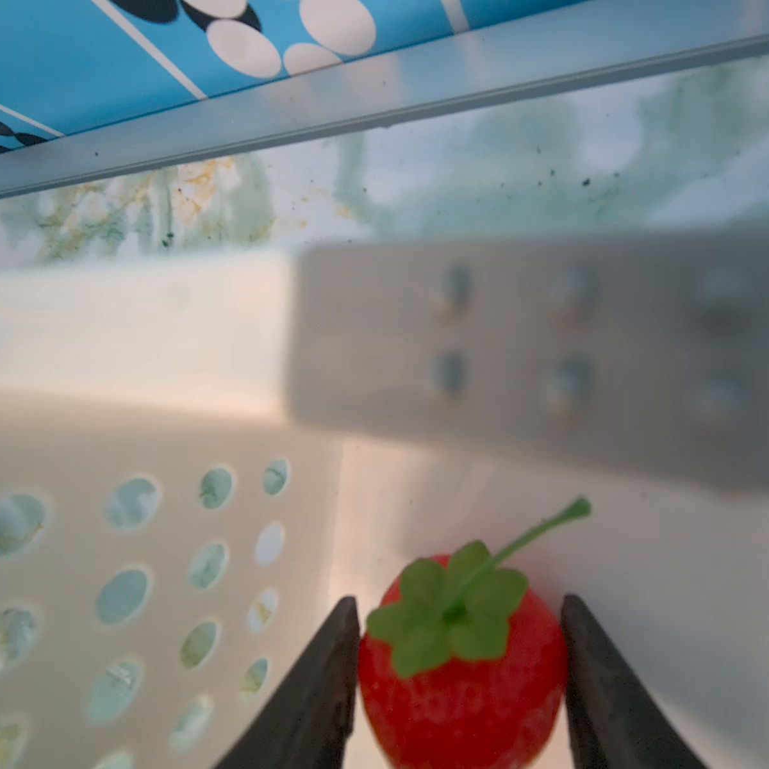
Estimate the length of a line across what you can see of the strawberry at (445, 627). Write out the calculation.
Actual size: about 3.8 cm
Edges: (368, 616), (563, 644)
Size in pixels = sqrt((563 - 368)^2 + (644 - 616)^2) = 197 px
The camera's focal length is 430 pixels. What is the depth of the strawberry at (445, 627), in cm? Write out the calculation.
Depth = focal length * actual size / size in pixels = 430 * 3.8 / 197 = 8.3 cm
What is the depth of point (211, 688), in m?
0.088
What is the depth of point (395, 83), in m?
0.128
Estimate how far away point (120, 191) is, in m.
0.166
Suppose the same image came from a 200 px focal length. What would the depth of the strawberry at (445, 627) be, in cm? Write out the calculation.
Depth = focal length * actual size / size in pixels = 200 * 3.8 / 197 = 3.9 cm
